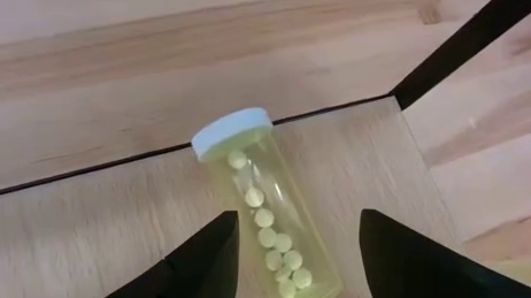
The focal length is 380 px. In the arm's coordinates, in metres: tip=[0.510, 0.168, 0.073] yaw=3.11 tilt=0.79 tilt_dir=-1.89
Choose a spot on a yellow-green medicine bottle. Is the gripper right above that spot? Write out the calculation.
Yellow-green medicine bottle: pixel (272, 236)
Where the gripper would land: (285, 242)
Error right in the image ≈ -0.004 m
Error up in the image ≈ 0.001 m
Image right, in the arm's axes = (cos(yaw), sin(yaw)) = (cos(3.11), sin(3.11)) = (-1.000, 0.032)
Image up, in the arm's axes = (-sin(yaw), cos(yaw)) = (-0.032, -1.000)
Move = error right × image right + error up × image up = -0.004 × (-1.000, 0.032) + 0.001 × (-0.032, -1.000) = (0.004, -0.001) m
Target = tip + move = (0.510, 0.168) + (0.004, -0.001) = (0.514, 0.167) m
Distance to move = √(0.004² + (-0.001)²) = 0.004 m
Lined up (within 0.02 m)? 0.004 < 0.02, so yes
